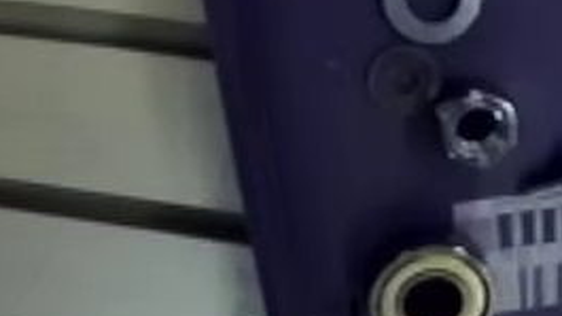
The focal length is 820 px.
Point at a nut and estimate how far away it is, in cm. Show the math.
Position in the image: (478, 115)
Opposite edges: (444, 137), (516, 119)
Size in the image = √((516 - 444)² + (137 - 119)²) = 74 px
Actual size ≈ 1.8 cm
Depth = focal length × actual size / size in the image = 820 × 1.8 / 74 = 19.9 cm
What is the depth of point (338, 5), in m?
0.187
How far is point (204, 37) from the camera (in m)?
0.200
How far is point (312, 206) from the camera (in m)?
0.210
